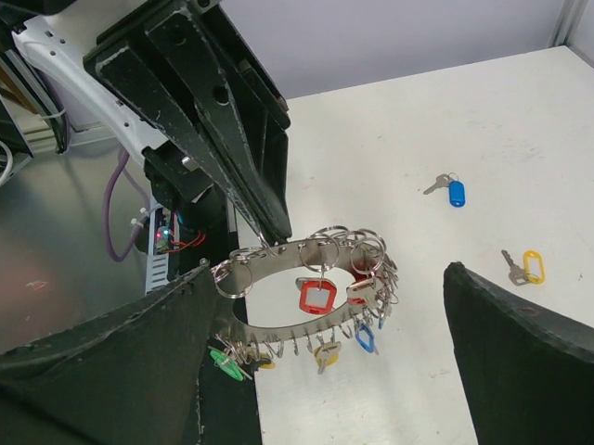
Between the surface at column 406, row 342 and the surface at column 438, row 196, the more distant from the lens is the surface at column 438, row 196.
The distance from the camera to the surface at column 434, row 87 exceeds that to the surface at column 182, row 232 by 5.9 in.
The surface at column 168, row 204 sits 20.9 in from the camera.
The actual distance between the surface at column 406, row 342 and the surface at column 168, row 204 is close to 13.4 in.
